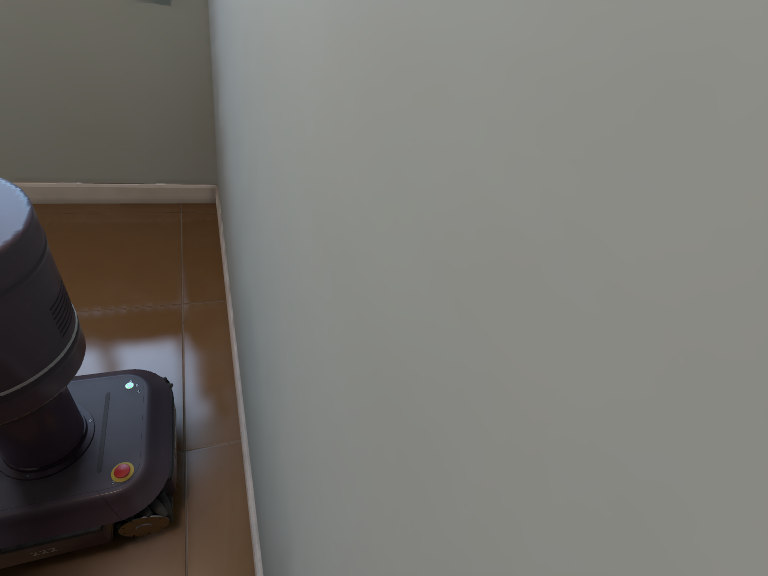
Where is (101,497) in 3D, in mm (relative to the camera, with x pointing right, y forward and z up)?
(-641, 995, -475)

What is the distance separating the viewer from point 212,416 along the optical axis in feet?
4.56

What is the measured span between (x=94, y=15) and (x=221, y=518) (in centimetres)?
172.2

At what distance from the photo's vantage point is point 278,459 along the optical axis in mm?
562

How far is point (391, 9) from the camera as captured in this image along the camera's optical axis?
0.15m

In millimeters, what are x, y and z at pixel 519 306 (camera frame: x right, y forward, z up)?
(30, 97, -4)

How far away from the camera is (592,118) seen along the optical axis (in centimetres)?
7.5

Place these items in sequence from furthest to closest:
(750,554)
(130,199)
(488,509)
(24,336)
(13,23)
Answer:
1. (130,199)
2. (13,23)
3. (24,336)
4. (488,509)
5. (750,554)

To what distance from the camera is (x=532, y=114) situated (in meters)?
0.09

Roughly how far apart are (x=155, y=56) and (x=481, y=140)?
200.7 cm

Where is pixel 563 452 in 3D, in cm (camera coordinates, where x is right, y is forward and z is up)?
(3.6, 8.8, -3.3)

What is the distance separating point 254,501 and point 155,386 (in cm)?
42.3

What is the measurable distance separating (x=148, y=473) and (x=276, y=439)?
0.70 meters

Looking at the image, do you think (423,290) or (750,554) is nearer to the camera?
(750,554)

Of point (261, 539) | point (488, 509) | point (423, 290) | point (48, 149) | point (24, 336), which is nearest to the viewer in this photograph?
point (488, 509)

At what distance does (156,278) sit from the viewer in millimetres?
1753

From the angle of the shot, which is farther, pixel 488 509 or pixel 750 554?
pixel 488 509

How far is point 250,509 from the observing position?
1138 mm

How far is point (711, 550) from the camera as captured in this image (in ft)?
0.20

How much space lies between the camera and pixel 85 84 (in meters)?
1.68

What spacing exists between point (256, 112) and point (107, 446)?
3.182 ft

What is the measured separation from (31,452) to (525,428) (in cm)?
120.5

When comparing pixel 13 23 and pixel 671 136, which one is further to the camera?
pixel 13 23
